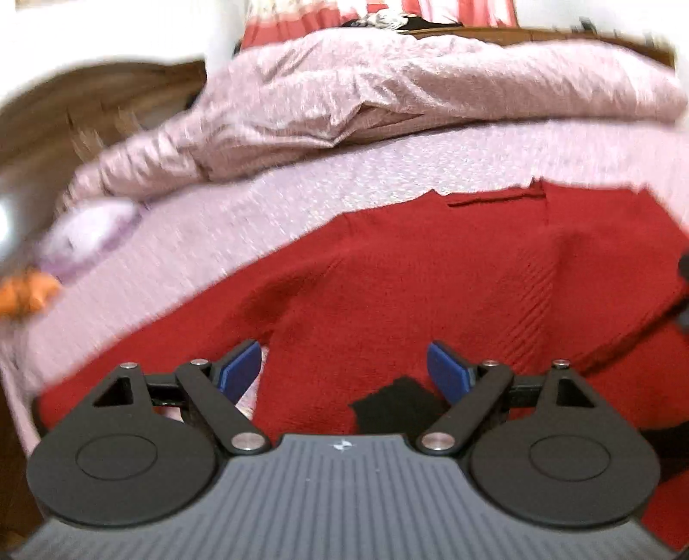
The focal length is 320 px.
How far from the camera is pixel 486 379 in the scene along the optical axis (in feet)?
0.290

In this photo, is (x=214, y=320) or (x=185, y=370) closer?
(x=185, y=370)

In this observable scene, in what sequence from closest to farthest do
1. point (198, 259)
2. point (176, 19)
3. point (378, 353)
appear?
point (378, 353) → point (198, 259) → point (176, 19)

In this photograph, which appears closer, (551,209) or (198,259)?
(551,209)

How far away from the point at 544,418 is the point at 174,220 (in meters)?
0.666

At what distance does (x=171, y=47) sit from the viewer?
142.1cm

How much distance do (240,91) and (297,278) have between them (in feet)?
3.411

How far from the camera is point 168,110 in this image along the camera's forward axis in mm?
1357

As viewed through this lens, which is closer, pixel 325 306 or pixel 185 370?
pixel 185 370

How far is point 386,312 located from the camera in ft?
0.800

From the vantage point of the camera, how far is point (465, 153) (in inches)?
19.57

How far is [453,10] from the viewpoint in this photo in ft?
5.829

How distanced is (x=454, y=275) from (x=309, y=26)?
2.640 meters

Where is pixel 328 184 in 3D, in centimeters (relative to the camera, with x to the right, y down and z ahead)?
(-2.6, -14.3, 52.3)

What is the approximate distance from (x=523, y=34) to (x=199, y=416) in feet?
8.808

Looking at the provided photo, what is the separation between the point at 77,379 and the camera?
249 millimetres

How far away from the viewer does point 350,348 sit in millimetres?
225

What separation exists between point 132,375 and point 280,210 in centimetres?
42.3

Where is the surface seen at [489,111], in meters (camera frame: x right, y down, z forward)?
(0.309, -0.339, 0.576)

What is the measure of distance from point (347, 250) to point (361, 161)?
326 millimetres

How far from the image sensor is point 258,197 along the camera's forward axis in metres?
0.551

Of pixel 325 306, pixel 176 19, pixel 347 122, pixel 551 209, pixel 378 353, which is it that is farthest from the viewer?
pixel 176 19

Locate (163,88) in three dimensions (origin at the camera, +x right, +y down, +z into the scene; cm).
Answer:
(-100.5, -101.9, 137.9)
